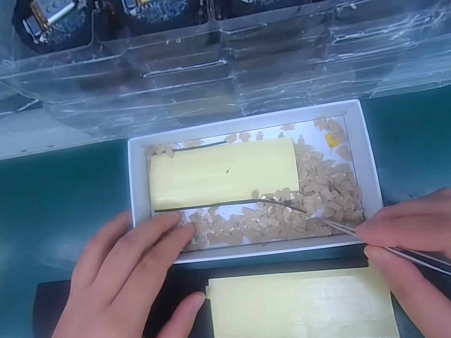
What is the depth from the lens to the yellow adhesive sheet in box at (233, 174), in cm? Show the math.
Edges: (149, 184), (296, 163)
Actual size parallel to the image plane ≈ 12.1 cm
Size in the image = √((296 - 149)² + (184 - 163)²) = 148 px
Focal length ≈ 240 px
Distance = focal length · actual size / size in the image = 240 · 12.1 / 148 = 19.6 cm
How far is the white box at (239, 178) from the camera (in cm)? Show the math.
Edges: (131, 210), (377, 171)
Actual size parallel to the image plane ≈ 19.3 cm
Size in the image = √((377 - 131)² + (210 - 171)²) = 249 px
Distance = focal length · actual size / size in the image = 240 · 19.3 / 249 = 18.6 cm
